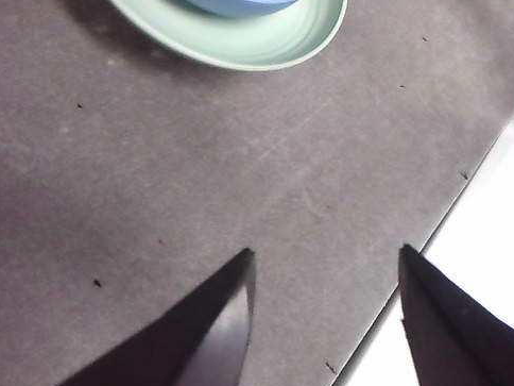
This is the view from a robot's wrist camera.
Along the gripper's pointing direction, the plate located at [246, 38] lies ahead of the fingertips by 0.315 meters.
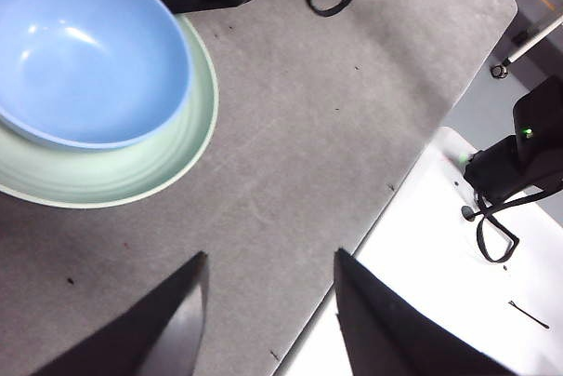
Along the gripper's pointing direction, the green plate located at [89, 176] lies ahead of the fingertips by 0.178 meters.
